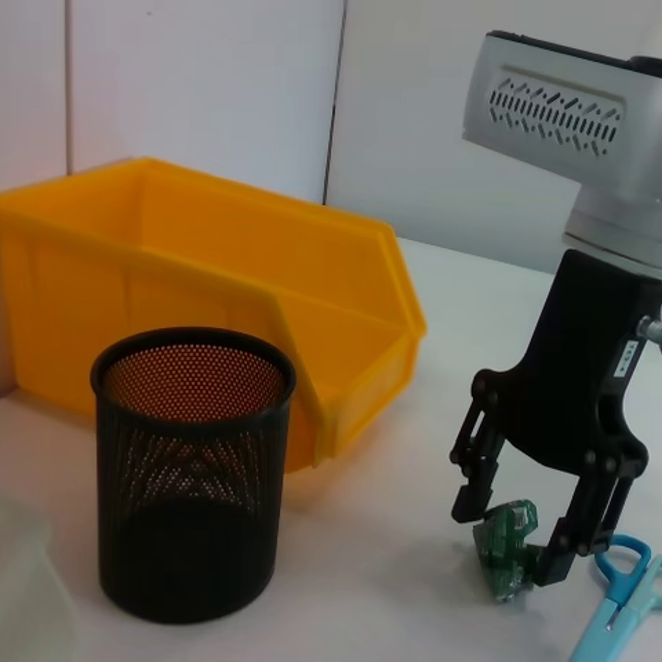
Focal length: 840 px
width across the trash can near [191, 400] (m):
0.075
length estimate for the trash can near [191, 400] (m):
0.128
